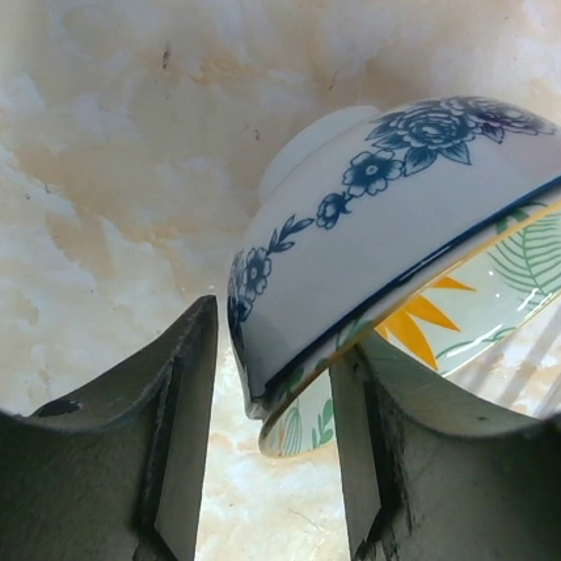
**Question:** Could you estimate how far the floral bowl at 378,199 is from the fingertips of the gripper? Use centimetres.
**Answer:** 5.9 centimeters.

